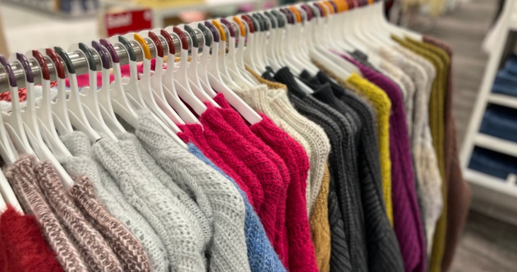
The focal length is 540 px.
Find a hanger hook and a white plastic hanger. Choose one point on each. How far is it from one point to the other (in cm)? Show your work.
Hanger hook: at (56, 63), depth ≈ 90.0 cm
White plastic hanger: at (147, 86), depth ≈ 101.4 cm
Offset in the image plane ≈ 13.1 cm
Depth offset = 101.4 - 90.0 = 11.4 cm
Distance = sqrt(offset in the image plane^2 + depth offset^2) = sqrt(13.1^2 + 11.4^2) = 17.4 cm
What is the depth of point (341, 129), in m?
1.094
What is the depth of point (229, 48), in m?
1.144
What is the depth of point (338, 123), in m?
1.096
